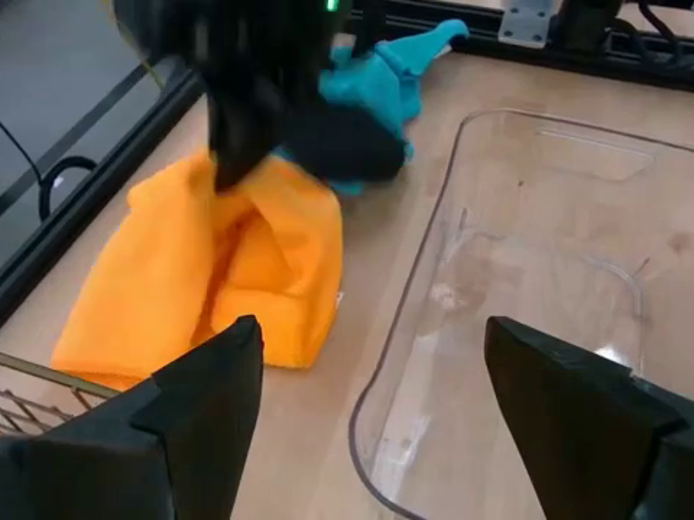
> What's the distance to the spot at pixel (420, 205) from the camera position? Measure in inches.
16.0in.
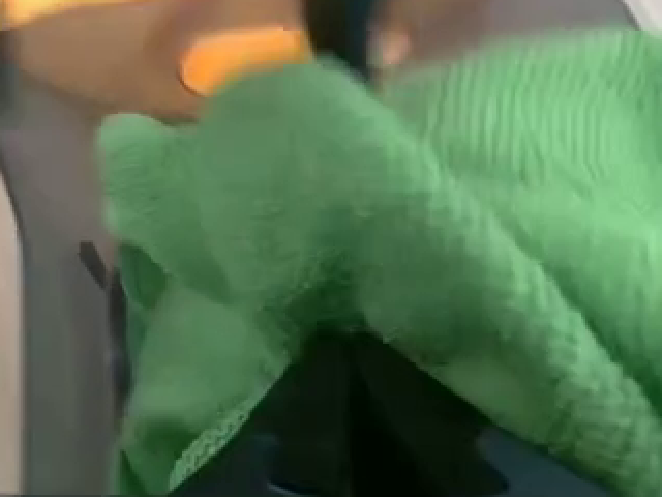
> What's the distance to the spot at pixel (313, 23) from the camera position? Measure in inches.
3.4in.
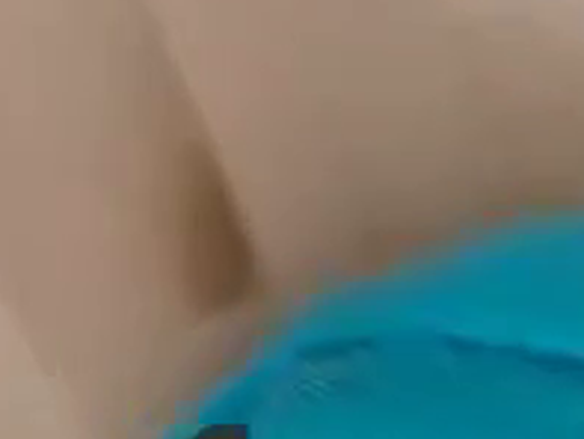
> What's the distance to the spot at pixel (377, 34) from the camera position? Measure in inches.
6.7in.
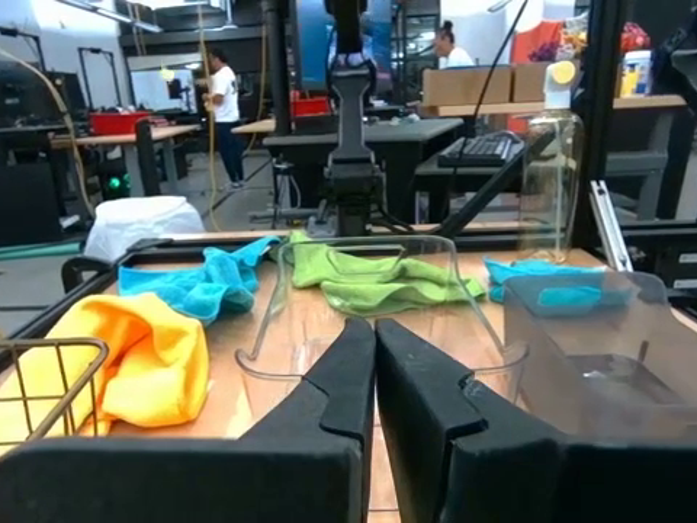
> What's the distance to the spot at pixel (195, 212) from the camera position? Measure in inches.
103.9in.
